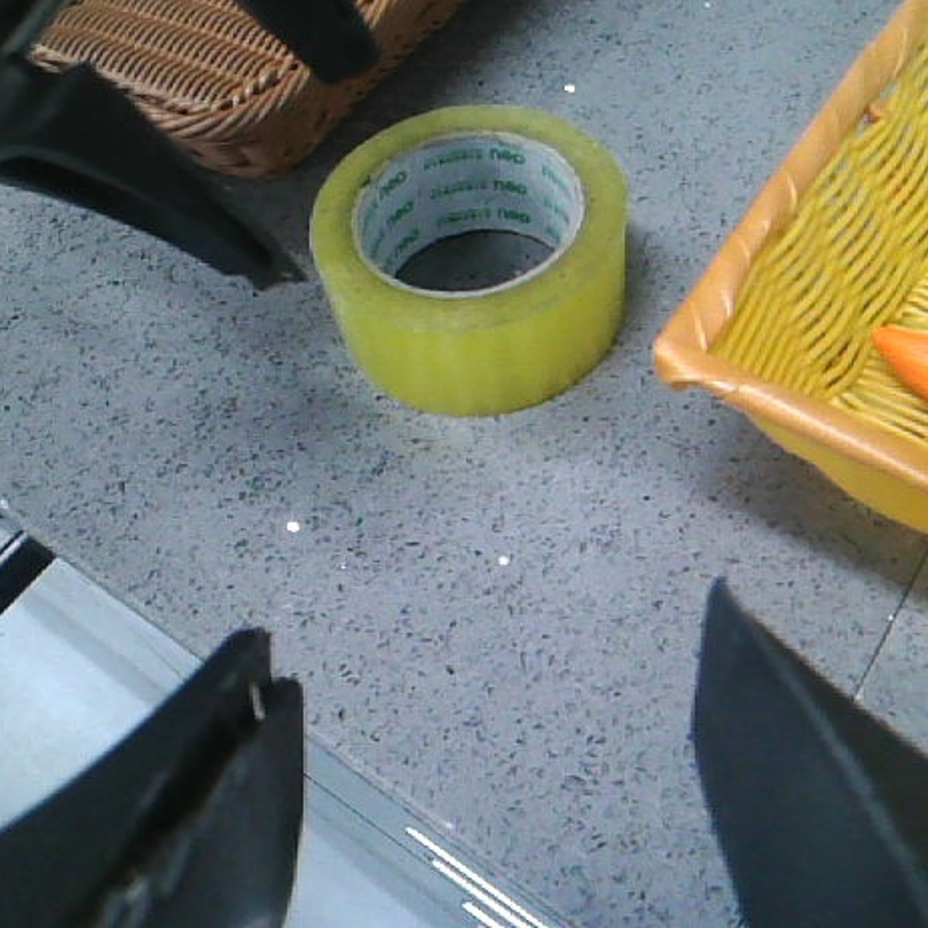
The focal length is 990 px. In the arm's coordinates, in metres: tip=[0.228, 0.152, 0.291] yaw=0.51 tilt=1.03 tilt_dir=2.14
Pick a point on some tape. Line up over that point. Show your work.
Tape: pixel (448, 173)
Spot straight below the gripper: below the image
Offset right in the image ~ -0.024 m
Offset up in the image ~ 0.263 m
Image right, in the arm's axes = (cos(yaw), sin(yaw)) = (cos(0.51), sin(0.51)) = (0.873, 0.488)
Image up, in the arm's axes = (-sin(yaw), cos(yaw)) = (-0.488, 0.873)
Move = offset right * image right + offset up * image up = -0.024 * (0.873, 0.488) + 0.263 * (-0.488, 0.873) = (-0.149, 0.218) m
Goal = tip + move = (0.228, 0.152) + (-0.149, 0.218) = (0.079, 0.370) m
Distance to move = sqrt((-0.149)**2 + 0.218**2) = 0.264 m
Lined up already (within 0.02 m)? 0.264 >= 0.02, so no
